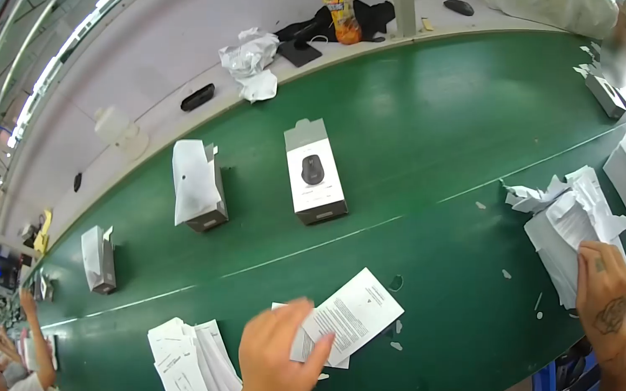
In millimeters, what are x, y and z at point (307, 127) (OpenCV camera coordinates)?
(-9, -112, 415)

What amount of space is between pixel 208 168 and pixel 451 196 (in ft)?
1.31

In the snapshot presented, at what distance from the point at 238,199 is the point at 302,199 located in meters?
0.16

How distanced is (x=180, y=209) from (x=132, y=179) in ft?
1.17

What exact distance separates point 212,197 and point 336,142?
236 millimetres

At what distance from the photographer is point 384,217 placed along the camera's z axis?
358mm

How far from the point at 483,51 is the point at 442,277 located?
1.907ft

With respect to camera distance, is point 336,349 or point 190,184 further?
point 190,184

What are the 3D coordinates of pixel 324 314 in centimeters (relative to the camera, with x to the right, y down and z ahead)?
(1.5, 15.8, 31.6)

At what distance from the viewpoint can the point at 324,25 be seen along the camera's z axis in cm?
61.5

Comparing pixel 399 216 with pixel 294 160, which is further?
pixel 294 160

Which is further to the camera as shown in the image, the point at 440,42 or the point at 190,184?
the point at 440,42

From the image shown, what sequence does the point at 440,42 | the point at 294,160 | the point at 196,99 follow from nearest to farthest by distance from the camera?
1. the point at 294,160
2. the point at 440,42
3. the point at 196,99

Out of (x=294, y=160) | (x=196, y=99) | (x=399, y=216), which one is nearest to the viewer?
(x=399, y=216)

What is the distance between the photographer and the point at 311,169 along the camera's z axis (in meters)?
0.38

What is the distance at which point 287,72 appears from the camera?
1.848 ft

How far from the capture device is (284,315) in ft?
0.79

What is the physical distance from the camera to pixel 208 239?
45.3 centimetres

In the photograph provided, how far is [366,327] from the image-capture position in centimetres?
29.2

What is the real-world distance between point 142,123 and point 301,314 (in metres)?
0.85

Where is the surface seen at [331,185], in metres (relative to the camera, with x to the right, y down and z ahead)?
(0.026, -0.013, 0.358)

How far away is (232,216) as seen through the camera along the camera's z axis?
0.45 meters

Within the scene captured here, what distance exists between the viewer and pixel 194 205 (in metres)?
0.39
